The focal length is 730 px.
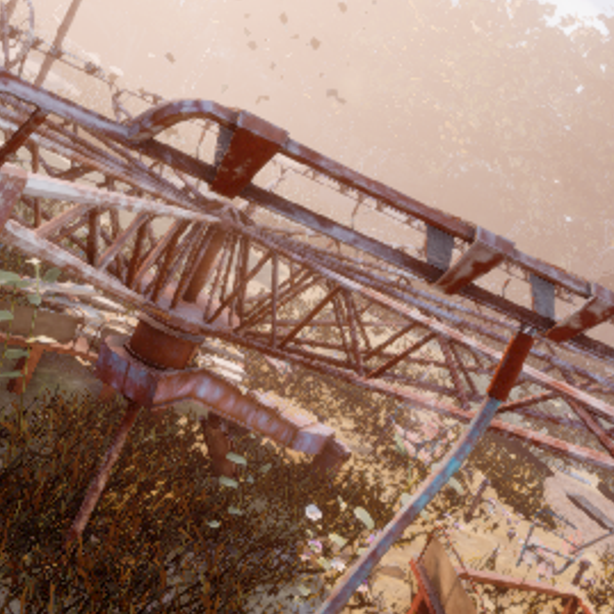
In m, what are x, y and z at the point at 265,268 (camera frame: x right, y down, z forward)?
(-1.21, -1.39, 23.84)

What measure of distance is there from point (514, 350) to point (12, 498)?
21.2 ft

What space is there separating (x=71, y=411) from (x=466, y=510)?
6734 mm

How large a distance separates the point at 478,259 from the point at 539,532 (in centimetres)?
1282

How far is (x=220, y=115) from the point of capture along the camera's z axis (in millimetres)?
1226

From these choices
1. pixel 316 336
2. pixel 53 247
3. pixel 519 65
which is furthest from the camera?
pixel 519 65

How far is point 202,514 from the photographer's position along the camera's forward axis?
26.8ft

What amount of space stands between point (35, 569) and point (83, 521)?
53 centimetres

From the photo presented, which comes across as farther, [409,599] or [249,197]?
[409,599]

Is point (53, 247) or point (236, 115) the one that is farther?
point (53, 247)

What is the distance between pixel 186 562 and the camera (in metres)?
7.07

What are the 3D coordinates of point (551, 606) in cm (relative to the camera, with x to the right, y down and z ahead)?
(344, 407, 1037)

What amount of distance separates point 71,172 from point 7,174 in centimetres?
485

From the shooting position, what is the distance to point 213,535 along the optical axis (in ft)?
26.7

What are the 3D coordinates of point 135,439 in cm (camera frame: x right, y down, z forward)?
(-191, 145, 891)

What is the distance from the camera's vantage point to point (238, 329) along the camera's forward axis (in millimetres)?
6085

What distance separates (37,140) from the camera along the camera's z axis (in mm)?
4426

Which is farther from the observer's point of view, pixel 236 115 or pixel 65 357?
pixel 65 357

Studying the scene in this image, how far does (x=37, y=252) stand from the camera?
6.79ft

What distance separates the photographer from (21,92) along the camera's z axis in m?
1.26

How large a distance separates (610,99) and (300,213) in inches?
2739

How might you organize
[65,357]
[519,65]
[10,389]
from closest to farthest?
[10,389]
[65,357]
[519,65]

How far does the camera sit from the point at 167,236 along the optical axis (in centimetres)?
404
